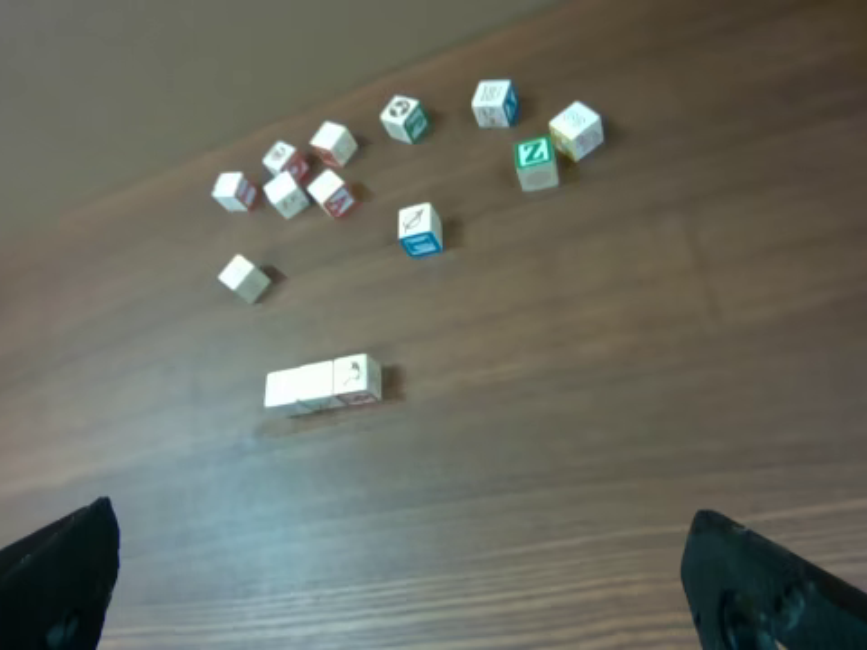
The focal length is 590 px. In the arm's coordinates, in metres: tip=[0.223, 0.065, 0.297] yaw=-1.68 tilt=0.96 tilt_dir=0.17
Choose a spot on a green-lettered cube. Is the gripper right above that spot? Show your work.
Green-lettered cube: pixel (537, 168)
Going straight down, the gripper lands at: (588, 605)
Error right in the picture ≈ 0.006 m, ignoring height (the point only appears left of the landing spot because of the viewpoint)
Error up in the picture ≈ 0.324 m
Picture right, in the arm's axes = (cos(yaw), sin(yaw)) = (cos(-1.68), sin(-1.68)) = (-0.109, -0.994)
Picture up, in the arm's axes = (-sin(yaw), cos(yaw)) = (0.994, -0.109)
Move = error right × picture right + error up × picture up = 0.006 × (-0.109, -0.994) + 0.324 × (0.994, -0.109) = (0.321, -0.041) m
Goal = tip + move = (0.223, 0.065) + (0.321, -0.041) = (0.544, 0.024) m
Length of the move = √(0.321² + (-0.041)²) = 0.324 m
Lined up (within 0.02 m)? 0.324 ≥ 0.02, so no
